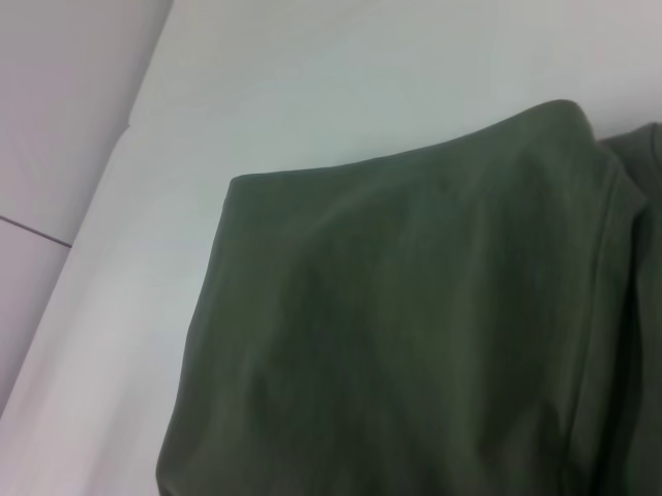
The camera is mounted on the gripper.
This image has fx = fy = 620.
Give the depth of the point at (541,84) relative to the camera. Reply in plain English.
Maybe 0.288 meters.

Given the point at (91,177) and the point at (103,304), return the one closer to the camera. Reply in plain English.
The point at (103,304) is the nearer one.

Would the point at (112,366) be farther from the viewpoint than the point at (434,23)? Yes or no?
Yes

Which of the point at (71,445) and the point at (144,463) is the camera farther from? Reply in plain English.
It would be the point at (71,445).

